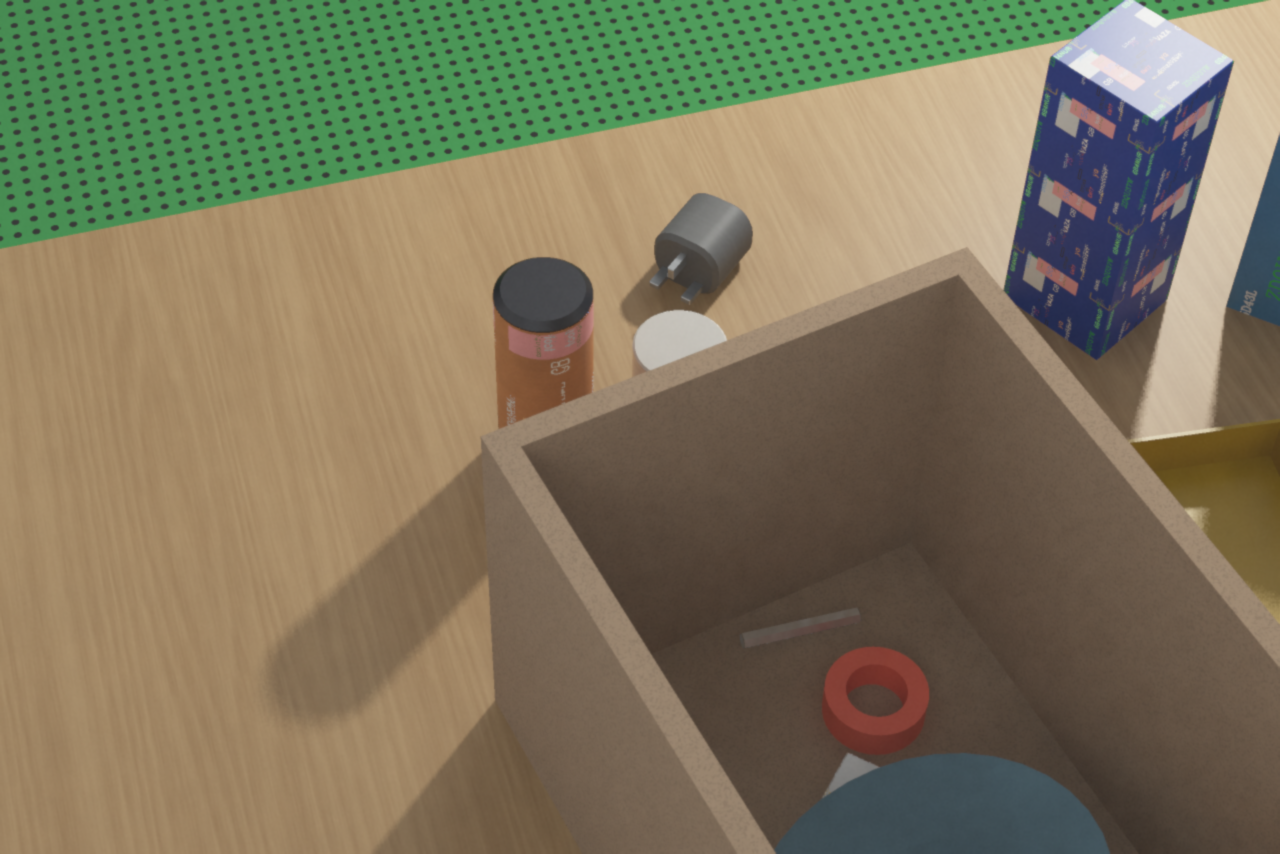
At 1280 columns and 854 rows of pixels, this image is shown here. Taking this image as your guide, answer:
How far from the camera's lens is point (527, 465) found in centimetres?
107.4

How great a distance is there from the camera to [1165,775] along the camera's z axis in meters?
1.14

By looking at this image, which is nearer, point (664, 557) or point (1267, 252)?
point (664, 557)

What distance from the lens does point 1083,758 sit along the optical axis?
4.000 feet

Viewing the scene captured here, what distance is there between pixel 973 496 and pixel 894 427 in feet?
0.18

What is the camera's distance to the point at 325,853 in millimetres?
1196

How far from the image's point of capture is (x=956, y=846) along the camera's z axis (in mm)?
1145

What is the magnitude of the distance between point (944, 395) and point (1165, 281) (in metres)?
0.27

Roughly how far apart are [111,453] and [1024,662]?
0.52m

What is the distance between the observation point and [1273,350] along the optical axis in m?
1.42

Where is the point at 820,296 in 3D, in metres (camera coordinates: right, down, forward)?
(0.108, -0.078, 1.437)

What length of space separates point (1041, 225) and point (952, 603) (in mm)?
234

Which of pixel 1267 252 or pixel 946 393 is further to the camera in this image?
pixel 1267 252

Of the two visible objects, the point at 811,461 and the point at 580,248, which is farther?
the point at 580,248

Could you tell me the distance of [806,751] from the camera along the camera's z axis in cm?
123.5

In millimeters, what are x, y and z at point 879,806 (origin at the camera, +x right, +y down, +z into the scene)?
(116, 184, 1163)

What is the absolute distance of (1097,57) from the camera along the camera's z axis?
1.29 metres
